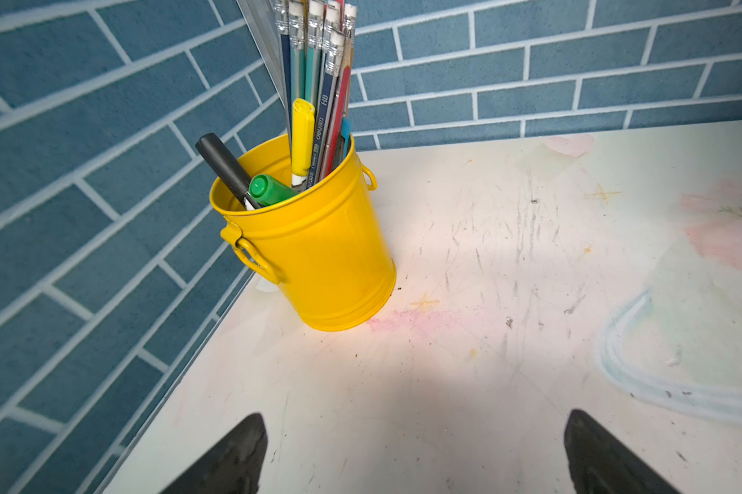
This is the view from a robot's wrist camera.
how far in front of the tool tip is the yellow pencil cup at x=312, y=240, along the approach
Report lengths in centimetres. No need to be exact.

11 centimetres ahead.

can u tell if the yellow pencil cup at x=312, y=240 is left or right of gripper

Easy: left.

